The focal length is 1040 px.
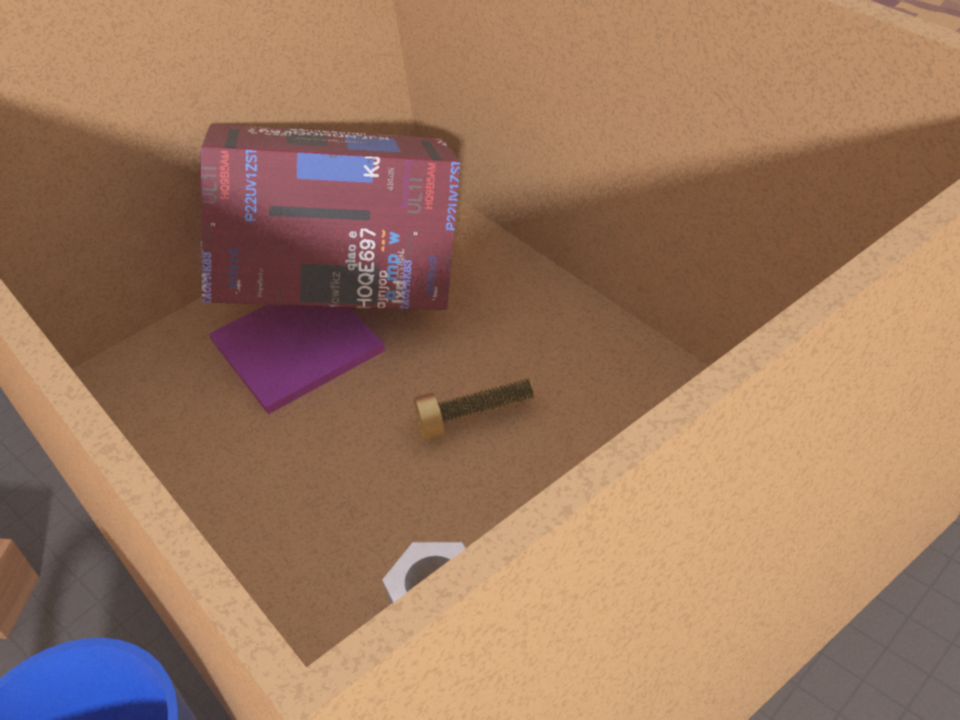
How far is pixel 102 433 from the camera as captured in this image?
25.8 cm

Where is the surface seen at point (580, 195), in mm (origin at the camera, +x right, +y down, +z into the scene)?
(54, -88, 560)

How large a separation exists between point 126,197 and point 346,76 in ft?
0.48

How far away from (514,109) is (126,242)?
0.23 meters

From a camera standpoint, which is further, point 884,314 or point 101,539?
point 101,539

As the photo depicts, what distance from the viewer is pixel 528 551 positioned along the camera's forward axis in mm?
223

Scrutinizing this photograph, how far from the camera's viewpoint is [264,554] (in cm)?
49.2

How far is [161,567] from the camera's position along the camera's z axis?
10.23 inches

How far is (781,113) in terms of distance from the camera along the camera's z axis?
416 millimetres

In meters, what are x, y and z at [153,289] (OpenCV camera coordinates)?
(-0.189, -0.041, 0.604)

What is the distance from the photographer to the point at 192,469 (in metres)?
0.53

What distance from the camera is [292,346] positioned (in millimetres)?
582

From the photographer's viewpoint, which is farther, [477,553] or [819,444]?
[819,444]

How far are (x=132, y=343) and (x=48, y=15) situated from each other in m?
0.19

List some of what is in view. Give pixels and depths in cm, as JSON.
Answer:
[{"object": "bolt", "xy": [467, 405], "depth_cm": 52.6}]

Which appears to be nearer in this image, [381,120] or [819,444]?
[819,444]

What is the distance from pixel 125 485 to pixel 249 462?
29.1 centimetres

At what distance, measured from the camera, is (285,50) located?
1.897 feet
